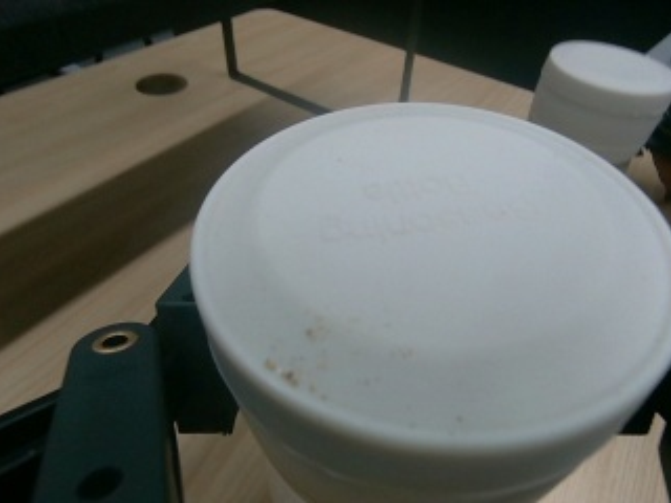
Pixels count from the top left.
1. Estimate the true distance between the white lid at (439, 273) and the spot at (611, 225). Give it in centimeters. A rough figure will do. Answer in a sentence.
Taking depth into account, the white lid at (439, 273) and the spot at (611, 225) are 3 cm apart.
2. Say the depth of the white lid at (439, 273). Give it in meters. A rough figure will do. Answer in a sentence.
The z-distance from the camera to the white lid at (439, 273) is 0.07 m.
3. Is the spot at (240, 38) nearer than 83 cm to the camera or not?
yep
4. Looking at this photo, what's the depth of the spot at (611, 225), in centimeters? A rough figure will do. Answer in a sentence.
Relative to the camera, the spot at (611, 225) sits at a depth of 7 cm.
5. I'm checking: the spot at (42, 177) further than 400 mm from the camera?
nope
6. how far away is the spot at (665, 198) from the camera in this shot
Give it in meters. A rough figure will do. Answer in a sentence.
Seen from the camera, the spot at (665, 198) lies at a depth of 0.33 m.
